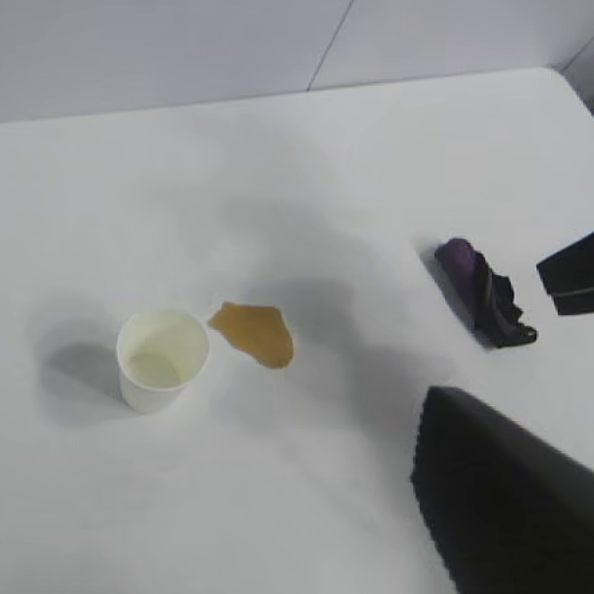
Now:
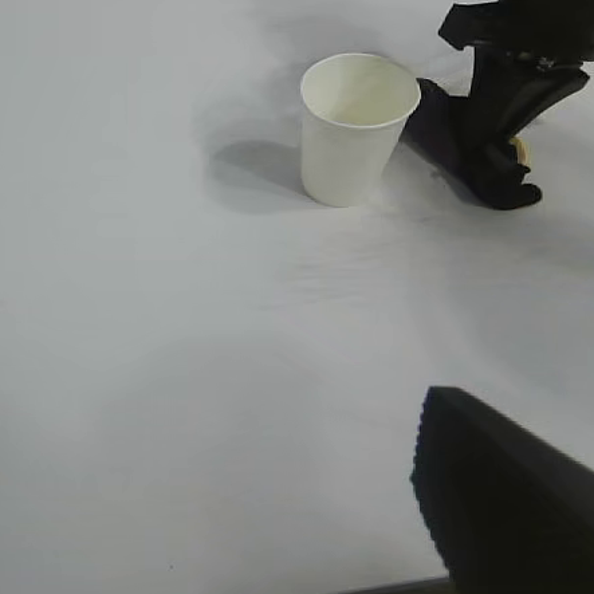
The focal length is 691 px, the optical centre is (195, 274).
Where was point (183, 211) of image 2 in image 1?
[17, 427]
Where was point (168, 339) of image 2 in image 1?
[6, 568]
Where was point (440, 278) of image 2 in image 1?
[228, 484]
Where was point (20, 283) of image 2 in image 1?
out of view
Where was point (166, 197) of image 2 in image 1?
[2, 412]
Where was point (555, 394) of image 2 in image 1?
[304, 588]
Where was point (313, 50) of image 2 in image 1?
[132, 239]
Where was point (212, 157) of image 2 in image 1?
[43, 364]
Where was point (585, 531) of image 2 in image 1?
on the gripper
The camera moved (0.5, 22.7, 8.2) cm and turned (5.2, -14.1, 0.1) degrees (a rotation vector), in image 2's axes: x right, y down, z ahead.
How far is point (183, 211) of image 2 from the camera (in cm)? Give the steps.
In image 1: (17, 427)
Lens distortion: small
Corrected for the turn = (17, 427) rotated by (-5.2, 14.1, -0.1) degrees = (189, 489)
Parallax in y = 489 - 211 = 278 px
Pixels from centre = 489 - 274 = 215 px
Depth = (focal length × move down - pixels from centre × move ahead) / parallax = (691 × 22.7 - 215 × 8.2) / 278 = (15685.7 - 1763) / 278 = 13922.7 / 278 = 50.1 cm
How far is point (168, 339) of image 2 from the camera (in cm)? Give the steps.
In image 1: (6, 568)
Lens distortion: small
Corrected for the turn = (6, 568) rotated by (-5.2, 14.1, -0.1) degrees = (177, 633)
Parallax in y = 633 - 339 = 294 px
Pixels from centre = 633 - 274 = 359 px
Depth = (focal length × move down - pixels from centre × move ahead) / parallax = (691 × 22.7 - 359 × 8.2) / 294 = (15685.7 - 2943.8) / 294 = 12741.9 / 294 = 43.3 cm
